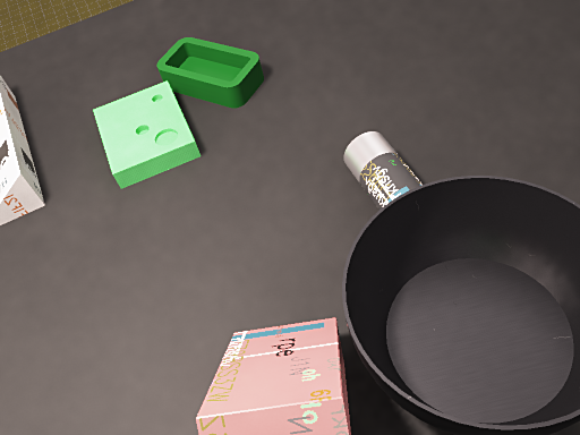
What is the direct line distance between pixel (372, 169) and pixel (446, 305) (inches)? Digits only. 4.0
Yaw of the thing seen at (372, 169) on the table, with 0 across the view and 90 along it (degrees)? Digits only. 66
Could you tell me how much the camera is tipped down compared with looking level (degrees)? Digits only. 52
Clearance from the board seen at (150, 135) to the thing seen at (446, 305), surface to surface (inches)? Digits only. 7.0
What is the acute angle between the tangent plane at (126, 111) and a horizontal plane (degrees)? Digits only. 0
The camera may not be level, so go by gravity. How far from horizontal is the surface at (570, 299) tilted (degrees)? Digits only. 52
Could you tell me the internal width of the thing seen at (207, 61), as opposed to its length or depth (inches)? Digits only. 1.3
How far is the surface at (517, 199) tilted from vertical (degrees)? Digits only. 6
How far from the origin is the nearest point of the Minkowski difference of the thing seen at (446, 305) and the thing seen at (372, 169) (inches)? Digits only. 0.8
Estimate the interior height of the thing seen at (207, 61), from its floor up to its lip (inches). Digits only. 0.6
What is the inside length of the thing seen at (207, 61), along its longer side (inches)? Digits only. 2.8
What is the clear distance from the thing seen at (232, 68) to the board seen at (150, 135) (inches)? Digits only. 0.2
